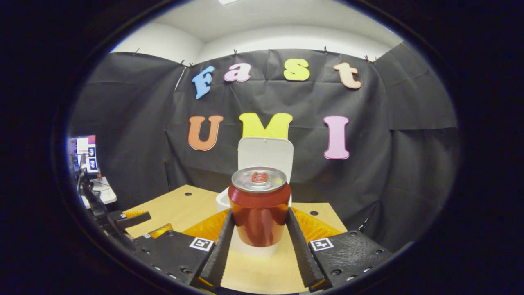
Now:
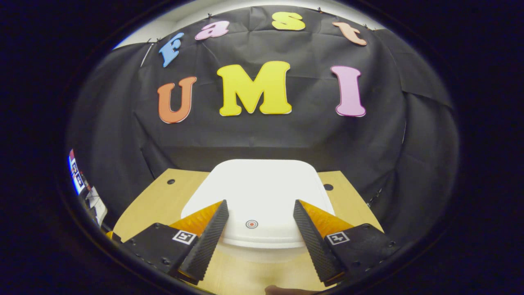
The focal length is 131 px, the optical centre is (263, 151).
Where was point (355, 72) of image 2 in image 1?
[343, 120]
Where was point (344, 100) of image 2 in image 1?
[332, 146]
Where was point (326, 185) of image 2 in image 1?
[312, 212]
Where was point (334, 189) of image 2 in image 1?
[318, 215]
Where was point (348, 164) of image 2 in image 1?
[334, 198]
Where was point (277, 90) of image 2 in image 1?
[281, 138]
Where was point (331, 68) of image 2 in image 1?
[324, 118]
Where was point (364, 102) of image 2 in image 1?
[350, 146]
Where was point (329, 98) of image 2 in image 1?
[319, 145]
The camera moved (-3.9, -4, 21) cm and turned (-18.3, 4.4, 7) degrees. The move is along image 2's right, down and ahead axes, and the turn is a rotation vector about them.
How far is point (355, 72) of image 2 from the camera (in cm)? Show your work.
Same point in image 1: (343, 120)
Lens distortion: too large to triangulate
Depth by eye ≈ 39.3 cm
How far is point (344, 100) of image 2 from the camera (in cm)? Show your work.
Same point in image 1: (332, 146)
Lens distortion: too large to triangulate
Depth by eye ≈ 47.2 cm
